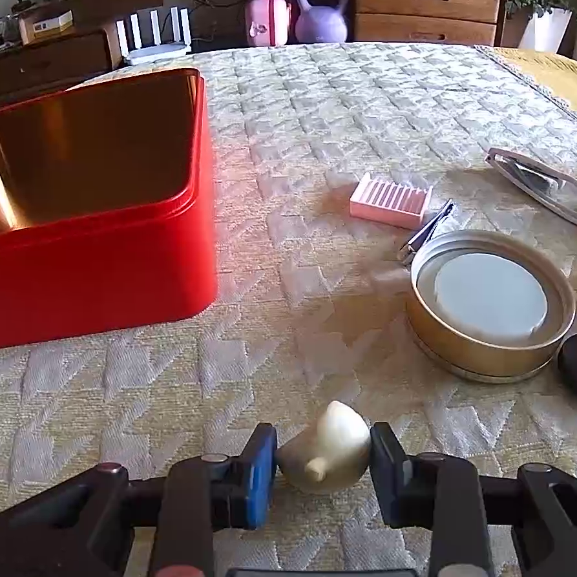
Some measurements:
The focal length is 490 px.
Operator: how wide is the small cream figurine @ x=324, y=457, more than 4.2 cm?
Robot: No
